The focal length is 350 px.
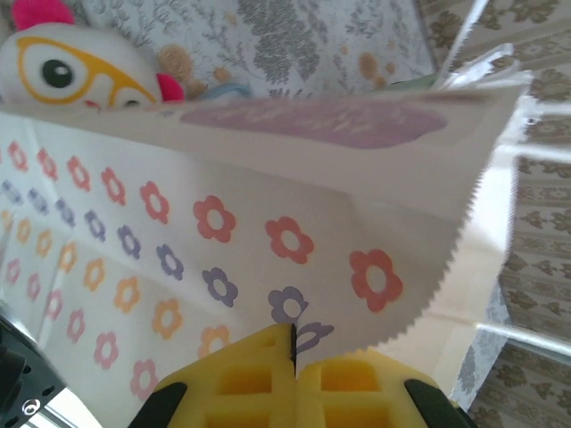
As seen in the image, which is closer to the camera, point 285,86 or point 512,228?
point 285,86

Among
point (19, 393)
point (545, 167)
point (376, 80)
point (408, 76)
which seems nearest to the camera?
point (19, 393)

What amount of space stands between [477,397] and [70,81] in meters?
1.115

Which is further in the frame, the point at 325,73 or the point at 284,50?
the point at 325,73

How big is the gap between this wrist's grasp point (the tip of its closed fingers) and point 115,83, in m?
0.268

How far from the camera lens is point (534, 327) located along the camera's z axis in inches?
37.10

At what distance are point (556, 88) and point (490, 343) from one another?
2.062 feet

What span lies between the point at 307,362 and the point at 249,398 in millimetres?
15

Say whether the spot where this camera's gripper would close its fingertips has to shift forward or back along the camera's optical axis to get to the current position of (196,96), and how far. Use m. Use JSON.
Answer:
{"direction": "forward", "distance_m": 0.303}

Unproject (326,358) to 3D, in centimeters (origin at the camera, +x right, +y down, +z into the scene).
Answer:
(0.8, 3.0, 7.2)

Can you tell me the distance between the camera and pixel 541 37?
1.743 ft

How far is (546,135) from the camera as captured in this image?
0.614m

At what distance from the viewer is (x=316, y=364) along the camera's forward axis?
70 mm

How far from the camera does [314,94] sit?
19.30 inches

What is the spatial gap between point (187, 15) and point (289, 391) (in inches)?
16.70

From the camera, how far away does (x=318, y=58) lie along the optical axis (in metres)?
0.490

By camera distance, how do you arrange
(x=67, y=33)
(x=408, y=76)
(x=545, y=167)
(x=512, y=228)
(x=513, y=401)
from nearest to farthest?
(x=67, y=33)
(x=408, y=76)
(x=545, y=167)
(x=512, y=228)
(x=513, y=401)

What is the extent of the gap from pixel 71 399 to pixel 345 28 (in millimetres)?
580

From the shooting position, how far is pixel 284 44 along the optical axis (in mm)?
455

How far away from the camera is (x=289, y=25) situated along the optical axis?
1.498ft

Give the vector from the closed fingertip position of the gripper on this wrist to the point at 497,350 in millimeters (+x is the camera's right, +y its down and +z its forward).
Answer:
(549, 325, 813)

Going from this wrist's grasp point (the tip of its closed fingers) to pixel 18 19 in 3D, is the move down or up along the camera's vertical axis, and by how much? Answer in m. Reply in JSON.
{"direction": "up", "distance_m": 0.189}

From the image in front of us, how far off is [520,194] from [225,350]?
32.22 inches

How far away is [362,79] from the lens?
54.1cm

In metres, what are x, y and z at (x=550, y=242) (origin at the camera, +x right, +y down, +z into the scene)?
(0.566, 0.060, 0.744)

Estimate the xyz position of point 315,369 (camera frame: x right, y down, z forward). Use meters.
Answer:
(0.005, 0.030, 0.068)

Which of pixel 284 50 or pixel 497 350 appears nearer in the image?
pixel 284 50
